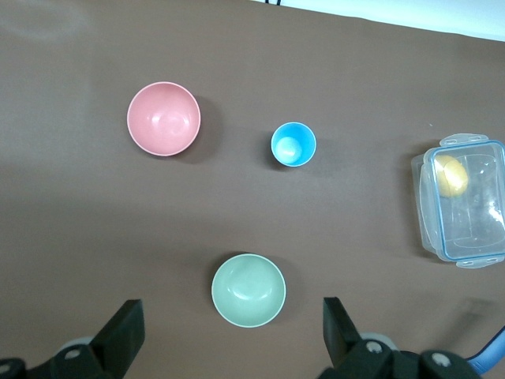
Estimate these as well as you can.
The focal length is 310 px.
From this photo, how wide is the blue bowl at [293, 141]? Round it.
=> Approximately 8cm.
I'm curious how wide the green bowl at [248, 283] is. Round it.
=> Approximately 14cm.
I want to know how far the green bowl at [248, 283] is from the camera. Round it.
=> Approximately 60cm.
